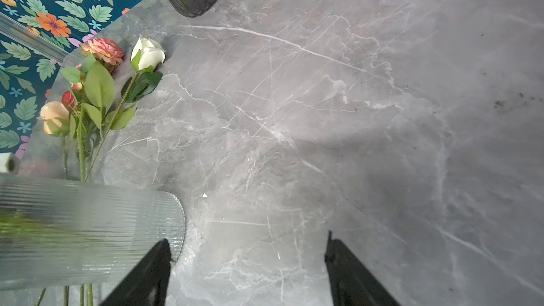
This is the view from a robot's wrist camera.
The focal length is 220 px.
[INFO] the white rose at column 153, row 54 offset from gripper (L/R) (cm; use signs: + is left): +15
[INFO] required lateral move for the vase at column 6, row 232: left
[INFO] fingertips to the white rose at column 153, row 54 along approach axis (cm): 32
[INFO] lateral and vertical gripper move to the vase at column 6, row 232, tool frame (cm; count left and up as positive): +16, -4
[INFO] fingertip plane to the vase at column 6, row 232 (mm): 42
